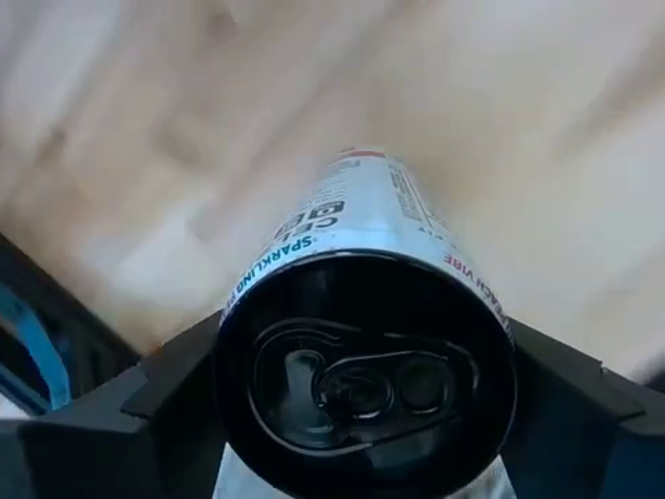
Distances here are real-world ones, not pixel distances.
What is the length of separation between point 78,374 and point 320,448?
19.6 cm

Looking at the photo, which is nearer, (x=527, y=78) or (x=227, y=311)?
(x=227, y=311)

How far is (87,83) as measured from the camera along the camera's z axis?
0.730 feet

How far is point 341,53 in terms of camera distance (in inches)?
8.09

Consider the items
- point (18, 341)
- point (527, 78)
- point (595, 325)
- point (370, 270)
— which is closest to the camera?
point (370, 270)

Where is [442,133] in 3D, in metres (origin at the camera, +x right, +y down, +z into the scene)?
(0.051, -0.054, 0.211)

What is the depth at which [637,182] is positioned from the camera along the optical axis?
20.8 cm

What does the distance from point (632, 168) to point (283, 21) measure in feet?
0.566

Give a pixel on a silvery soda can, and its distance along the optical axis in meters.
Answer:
[367,250], 0.072 meters

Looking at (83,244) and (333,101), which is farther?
(83,244)

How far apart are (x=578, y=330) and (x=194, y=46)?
238 millimetres

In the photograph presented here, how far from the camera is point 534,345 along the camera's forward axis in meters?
0.085

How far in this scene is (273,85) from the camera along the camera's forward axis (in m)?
0.213

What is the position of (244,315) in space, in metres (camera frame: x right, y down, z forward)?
(-0.015, 0.011, 0.077)

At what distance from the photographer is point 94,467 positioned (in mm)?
45

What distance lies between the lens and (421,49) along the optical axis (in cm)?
20.1

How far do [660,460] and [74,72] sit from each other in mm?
265

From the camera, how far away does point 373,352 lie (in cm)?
7.8
